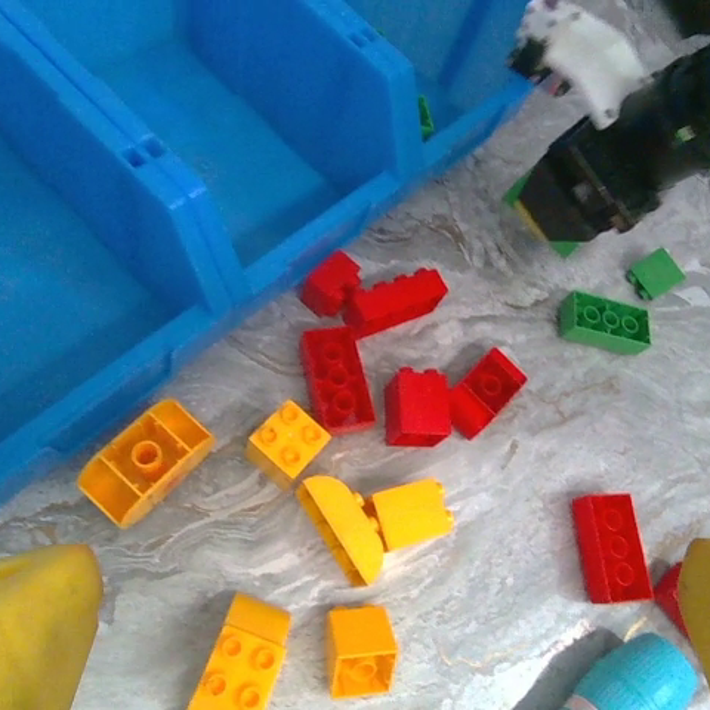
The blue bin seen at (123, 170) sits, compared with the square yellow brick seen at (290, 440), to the left in the photo.
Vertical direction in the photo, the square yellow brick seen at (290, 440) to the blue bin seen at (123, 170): up.
